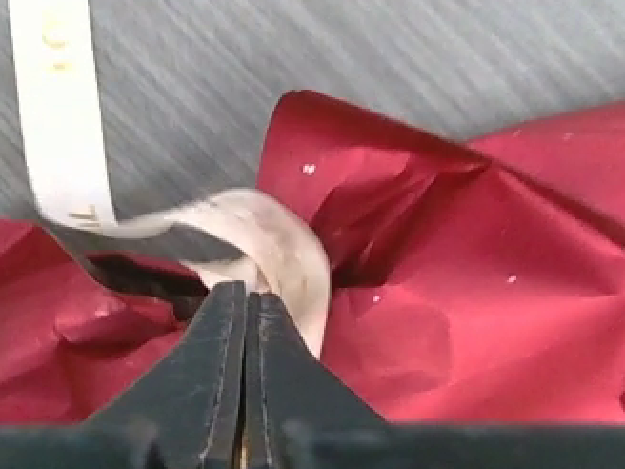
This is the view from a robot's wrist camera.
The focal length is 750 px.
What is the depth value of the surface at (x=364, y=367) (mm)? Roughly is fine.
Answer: ~199 mm
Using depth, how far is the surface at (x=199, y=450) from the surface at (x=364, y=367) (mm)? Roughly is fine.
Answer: ~134 mm
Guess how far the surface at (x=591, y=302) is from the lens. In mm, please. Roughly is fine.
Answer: ~195 mm
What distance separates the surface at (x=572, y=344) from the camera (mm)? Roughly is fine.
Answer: ~198 mm
